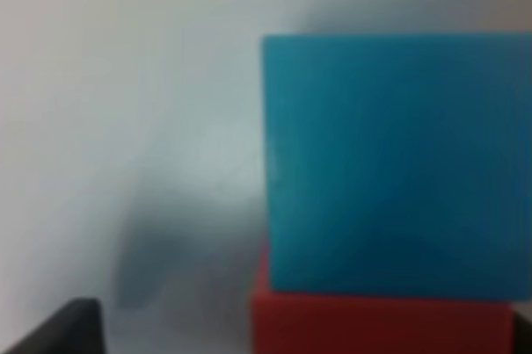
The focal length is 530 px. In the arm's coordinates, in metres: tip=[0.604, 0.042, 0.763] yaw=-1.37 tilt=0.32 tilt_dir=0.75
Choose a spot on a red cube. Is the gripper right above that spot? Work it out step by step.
Red cube: pixel (382, 345)
Spot straight below the gripper: (265, 312)
Offset right in the picture ≈ 0.022 m
Offset up in the picture ≈ 0.010 m (measured parallel to the ground, though from here the point appears below the landing spot)
Picture right, in the arm's axes = (cos(yaw), sin(yaw)) = (cos(-1.37), sin(-1.37)) = (0.199, -0.980)
Picture up, in the arm's axes = (-sin(yaw), cos(yaw)) = (0.980, 0.199)
Move = offset right · picture right + offset up · picture up = 0.022 · (0.199, -0.980) + 0.010 · (0.980, 0.199) = (0.014, -0.020) m
New position = tip + move = (0.604, 0.042) + (0.014, -0.020) = (0.618, 0.022) m
Distance to move = √(0.014² + (-0.020)²) = 0.024 m
Lined up (within 0.02 m)? 0.024 ≥ 0.02, so no
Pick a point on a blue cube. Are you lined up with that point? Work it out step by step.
Blue cube: pixel (396, 166)
Spot straight below the gripper: (265, 312)
Offset right in the picture ≈ 0.023 m
Offset up in the picture ≈ 0.037 m
Picture right, in the arm's axes = (cos(yaw), sin(yaw)) = (cos(-1.37), sin(-1.37)) = (0.199, -0.980)
Picture up, in the arm's axes = (-sin(yaw), cos(yaw)) = (0.980, 0.199)
Move = offset right · picture right + offset up · picture up = 0.023 · (0.199, -0.980) + 0.037 · (0.980, 0.199) = (0.041, -0.015) m
New position = tip + move = (0.604, 0.042) + (0.041, -0.015) = (0.645, 0.027) m
Distance to move = √(0.041² + (-0.015)²) = 0.044 m
Lined up (within 0.02 m)? 0.044 ≥ 0.02, so no
